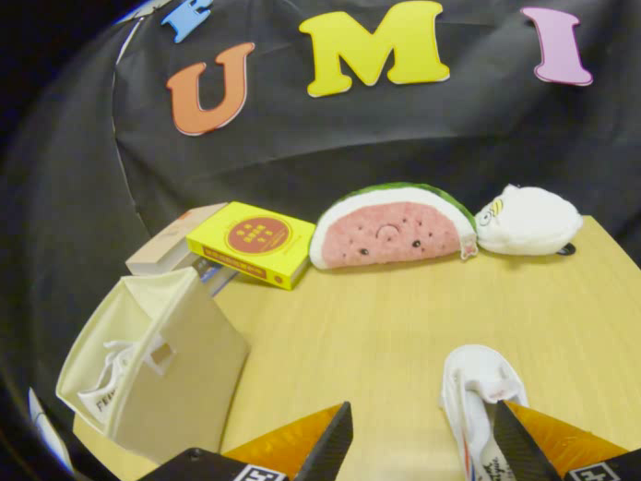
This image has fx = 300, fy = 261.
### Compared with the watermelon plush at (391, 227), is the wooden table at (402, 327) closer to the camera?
yes

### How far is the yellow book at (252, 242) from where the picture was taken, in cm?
roughly 60.8 centimetres

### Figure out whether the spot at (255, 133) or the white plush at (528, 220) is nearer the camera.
the white plush at (528, 220)

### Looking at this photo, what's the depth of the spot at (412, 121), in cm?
roughly 66.7 centimetres

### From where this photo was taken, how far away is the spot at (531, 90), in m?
roughly 0.514 metres

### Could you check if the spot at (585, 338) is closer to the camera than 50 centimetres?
yes

